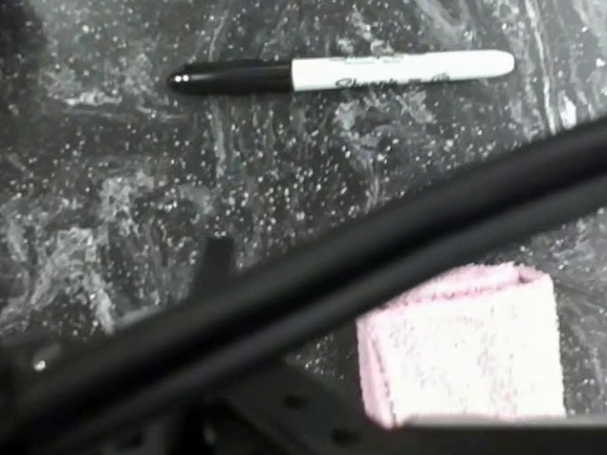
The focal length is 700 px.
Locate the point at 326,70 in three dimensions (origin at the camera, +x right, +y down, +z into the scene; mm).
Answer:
(9, -63, 277)

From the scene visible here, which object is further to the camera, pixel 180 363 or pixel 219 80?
pixel 219 80

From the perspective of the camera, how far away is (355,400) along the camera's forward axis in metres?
0.303

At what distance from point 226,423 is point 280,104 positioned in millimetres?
210

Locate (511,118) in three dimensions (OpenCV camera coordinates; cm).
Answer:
(8.5, -4.5, 28.5)

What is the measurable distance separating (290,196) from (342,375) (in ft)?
0.261

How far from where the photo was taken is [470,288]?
0.275 m

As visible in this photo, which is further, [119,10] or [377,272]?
[119,10]

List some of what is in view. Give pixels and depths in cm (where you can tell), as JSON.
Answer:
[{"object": "cable", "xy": [343, 270]}, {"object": "folded pink towel", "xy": [472, 347], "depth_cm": 27.5}, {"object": "capped Sharpie marker", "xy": [401, 72], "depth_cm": 27.4}, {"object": "table", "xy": [134, 155], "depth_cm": 29.6}]

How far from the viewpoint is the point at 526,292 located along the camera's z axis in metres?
0.273

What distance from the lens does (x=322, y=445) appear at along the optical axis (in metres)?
0.085

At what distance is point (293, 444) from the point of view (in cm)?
8.5

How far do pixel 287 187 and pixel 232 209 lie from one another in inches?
0.98

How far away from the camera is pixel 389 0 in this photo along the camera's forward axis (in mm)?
281

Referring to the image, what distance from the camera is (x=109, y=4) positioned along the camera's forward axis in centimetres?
28.8

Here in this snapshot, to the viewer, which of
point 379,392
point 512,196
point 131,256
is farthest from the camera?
point 131,256

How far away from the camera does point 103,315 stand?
305mm

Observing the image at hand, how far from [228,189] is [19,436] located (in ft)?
0.684
